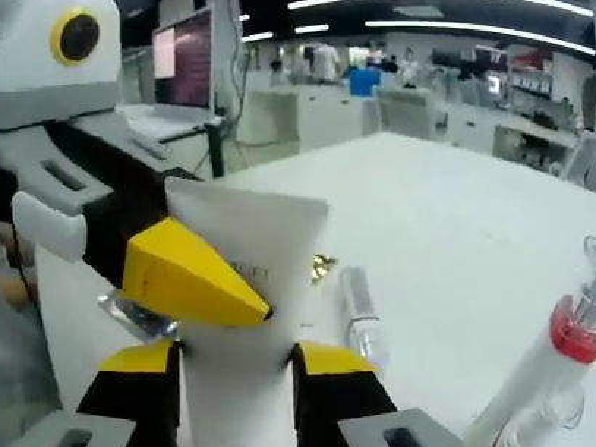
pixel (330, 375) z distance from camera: 8.4 centimeters
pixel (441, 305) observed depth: 31.6 centimeters
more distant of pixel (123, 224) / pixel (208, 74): pixel (208, 74)
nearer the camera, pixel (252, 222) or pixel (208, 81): pixel (252, 222)
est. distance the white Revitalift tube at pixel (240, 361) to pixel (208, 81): 59.5 centimeters
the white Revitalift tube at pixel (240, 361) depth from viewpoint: 10.1 centimeters
